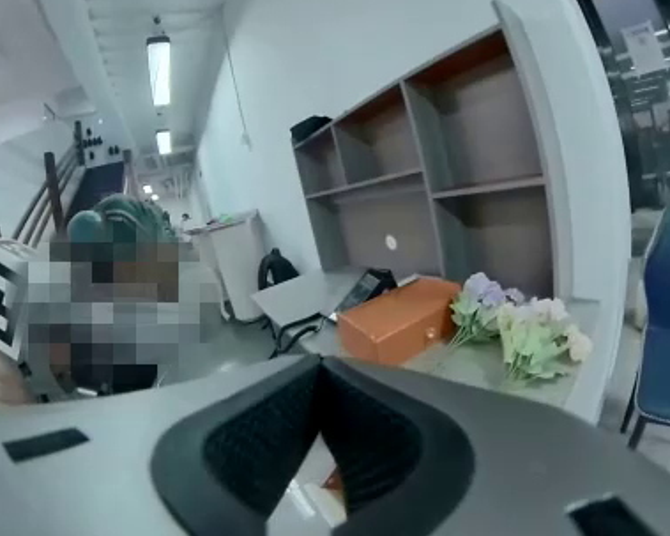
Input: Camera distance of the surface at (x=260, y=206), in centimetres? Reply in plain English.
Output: From the viewpoint of this photo, the surface at (x=260, y=206) is 196.0cm away.
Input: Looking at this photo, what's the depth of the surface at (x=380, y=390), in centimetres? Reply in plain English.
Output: From the viewpoint of this photo, the surface at (x=380, y=390) is 8.6cm away.
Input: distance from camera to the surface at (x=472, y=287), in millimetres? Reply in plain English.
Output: The estimated depth of the surface at (x=472, y=287) from the camera is 475mm.
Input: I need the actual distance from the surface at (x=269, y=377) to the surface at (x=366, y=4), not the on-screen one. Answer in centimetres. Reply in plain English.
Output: A straight line from the surface at (x=269, y=377) to the surface at (x=366, y=4) would be 96.4cm long.
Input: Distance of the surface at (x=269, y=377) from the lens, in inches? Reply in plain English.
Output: The surface at (x=269, y=377) is at a depth of 3.6in.
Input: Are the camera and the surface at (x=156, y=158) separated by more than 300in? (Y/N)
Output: N
